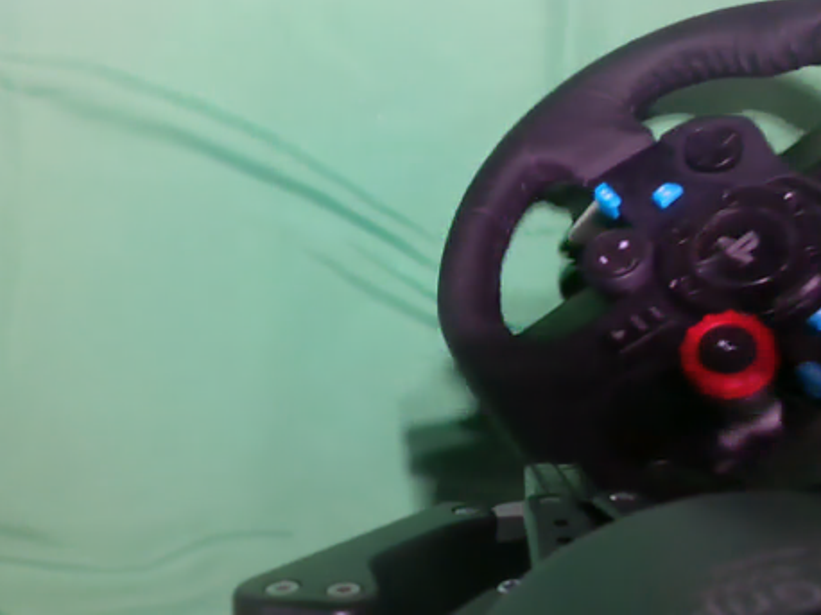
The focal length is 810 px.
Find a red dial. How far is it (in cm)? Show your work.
Pixel: (728, 357)
Edge pixels: (729, 311), (729, 400)
Size in the image = 400 - 311 = 89 px
True size ≈ 3.7 cm
Distance from the camera = focal length × true size / size in the image = 810 × 3.7 / 89 = 33.7 cm
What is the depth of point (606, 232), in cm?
38.3
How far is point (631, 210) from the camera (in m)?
0.387
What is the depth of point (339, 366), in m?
0.518
